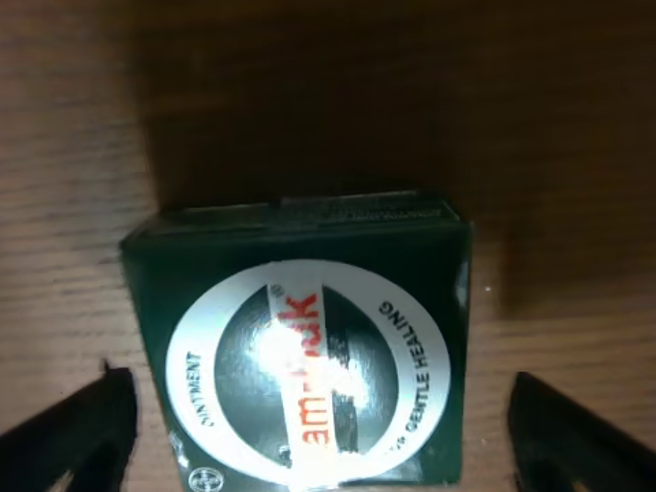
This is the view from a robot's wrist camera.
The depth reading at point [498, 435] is 12.8cm.
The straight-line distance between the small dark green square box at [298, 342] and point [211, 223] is 2.8cm.
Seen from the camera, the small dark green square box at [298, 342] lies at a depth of 8.0cm.
